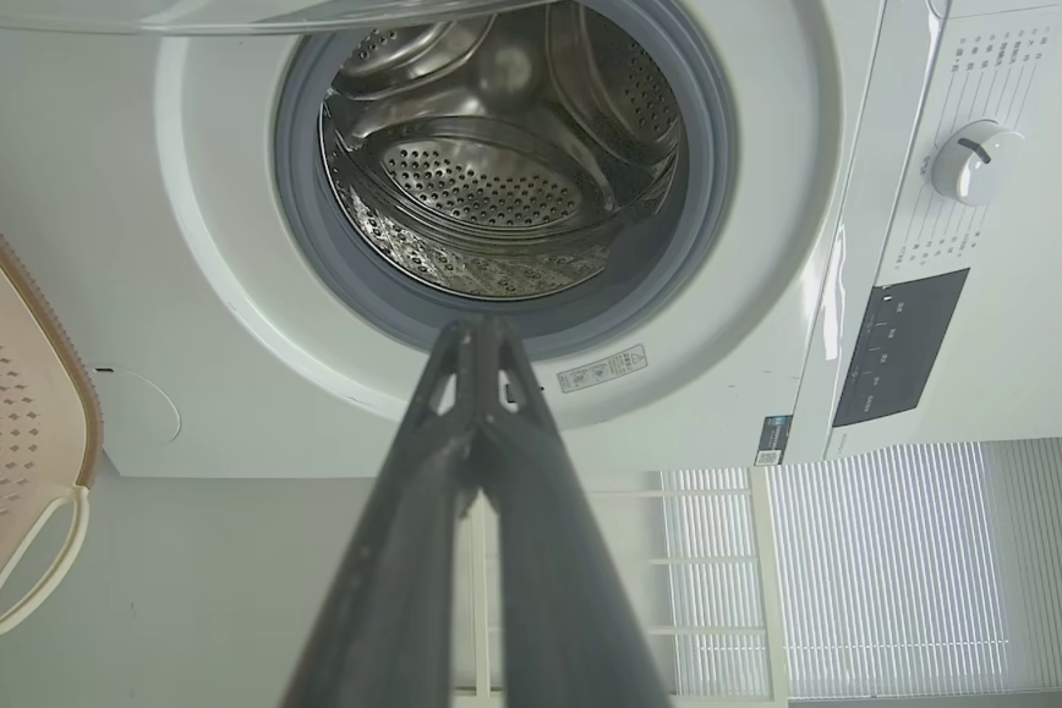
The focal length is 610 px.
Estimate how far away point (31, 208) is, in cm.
47.8
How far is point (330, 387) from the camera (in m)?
0.564
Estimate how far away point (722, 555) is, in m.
1.963
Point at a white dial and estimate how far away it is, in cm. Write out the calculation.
Location: (978, 159)
Edge pixels: (957, 200), (996, 122)
Size in pixels = √((996 − 957)² + (200 − 122)²) = 87 px
Real size ≈ 5.8 cm
Depth = focal length × real size / size in pixels = 610 × 5.8 / 87 = 40.7 cm
